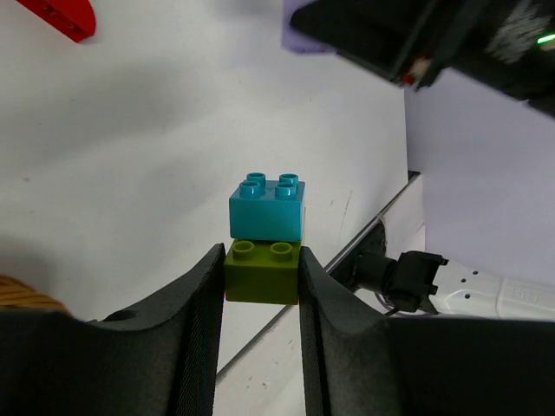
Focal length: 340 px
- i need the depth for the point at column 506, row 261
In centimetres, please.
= 71.2
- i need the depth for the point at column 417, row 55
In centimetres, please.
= 18.9
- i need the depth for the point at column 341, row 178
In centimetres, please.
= 51.7
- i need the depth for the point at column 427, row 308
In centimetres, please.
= 47.8
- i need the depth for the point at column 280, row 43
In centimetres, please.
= 37.9
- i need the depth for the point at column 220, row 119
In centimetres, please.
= 33.7
